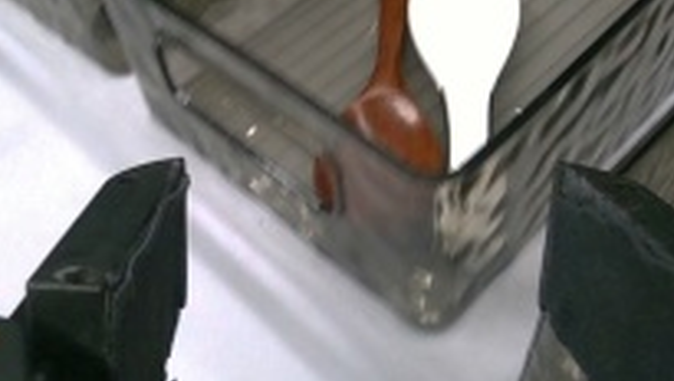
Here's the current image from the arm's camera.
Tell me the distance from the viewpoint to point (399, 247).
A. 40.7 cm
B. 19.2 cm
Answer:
B
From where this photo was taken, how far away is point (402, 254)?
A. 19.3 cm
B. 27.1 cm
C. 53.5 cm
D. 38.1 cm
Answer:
A
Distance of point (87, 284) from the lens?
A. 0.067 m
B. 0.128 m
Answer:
A
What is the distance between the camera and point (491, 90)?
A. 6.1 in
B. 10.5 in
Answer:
B
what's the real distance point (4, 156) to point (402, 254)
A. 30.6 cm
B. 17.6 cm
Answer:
B
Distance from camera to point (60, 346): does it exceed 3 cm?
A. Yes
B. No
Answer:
A
